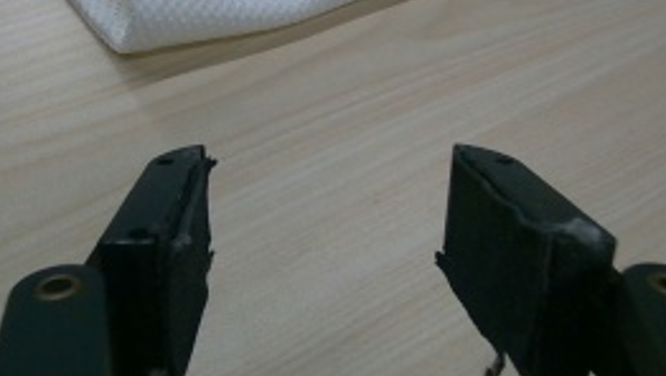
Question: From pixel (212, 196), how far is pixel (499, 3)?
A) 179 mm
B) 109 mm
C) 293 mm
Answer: A

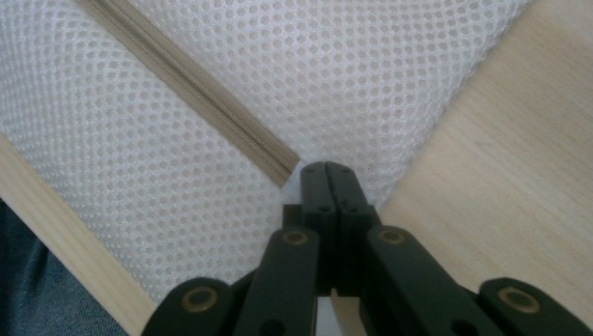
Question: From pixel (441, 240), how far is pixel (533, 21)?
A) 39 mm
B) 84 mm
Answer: B

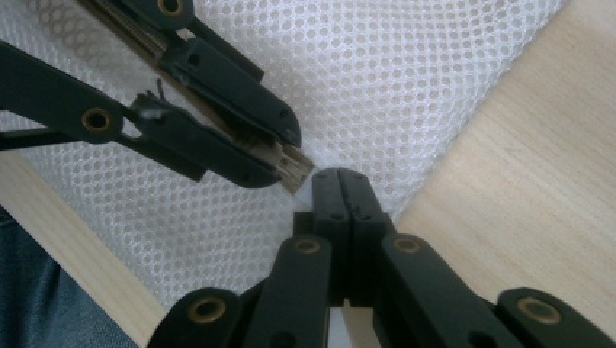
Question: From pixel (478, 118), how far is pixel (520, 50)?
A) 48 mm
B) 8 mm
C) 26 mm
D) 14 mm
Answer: C

